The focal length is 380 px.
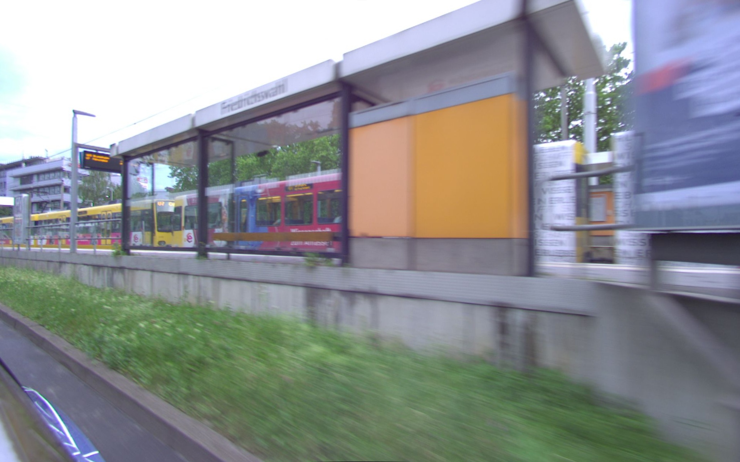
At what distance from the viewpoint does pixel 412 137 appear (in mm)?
4319

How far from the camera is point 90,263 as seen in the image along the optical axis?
10267 millimetres

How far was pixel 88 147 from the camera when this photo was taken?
11883 millimetres

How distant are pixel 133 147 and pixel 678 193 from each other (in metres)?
9.74

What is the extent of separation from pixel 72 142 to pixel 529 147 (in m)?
13.1

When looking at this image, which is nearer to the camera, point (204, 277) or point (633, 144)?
point (633, 144)

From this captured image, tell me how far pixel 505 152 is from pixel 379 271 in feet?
6.04

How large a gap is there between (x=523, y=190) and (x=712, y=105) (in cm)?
161

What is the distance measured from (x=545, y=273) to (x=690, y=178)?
1462mm

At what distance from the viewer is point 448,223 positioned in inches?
158

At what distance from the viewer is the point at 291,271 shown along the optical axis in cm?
542

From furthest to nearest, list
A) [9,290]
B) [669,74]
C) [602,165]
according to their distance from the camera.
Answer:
1. [9,290]
2. [602,165]
3. [669,74]

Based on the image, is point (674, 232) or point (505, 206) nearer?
point (674, 232)

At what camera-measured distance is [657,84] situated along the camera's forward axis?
227 cm

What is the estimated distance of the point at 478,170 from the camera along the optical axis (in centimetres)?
382

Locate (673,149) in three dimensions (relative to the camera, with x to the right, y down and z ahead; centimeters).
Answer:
(175, -44, 217)

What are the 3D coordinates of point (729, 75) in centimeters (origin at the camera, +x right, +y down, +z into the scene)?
(181, -74, 191)

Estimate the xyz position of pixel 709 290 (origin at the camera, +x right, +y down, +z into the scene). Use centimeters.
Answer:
(200, 35, 223)

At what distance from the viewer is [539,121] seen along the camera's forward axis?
138 inches

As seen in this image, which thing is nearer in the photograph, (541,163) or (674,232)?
(674,232)

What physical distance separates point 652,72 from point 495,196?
1.59m

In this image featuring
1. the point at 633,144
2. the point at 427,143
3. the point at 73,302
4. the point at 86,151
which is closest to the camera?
the point at 633,144

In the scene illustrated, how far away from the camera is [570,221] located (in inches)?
131
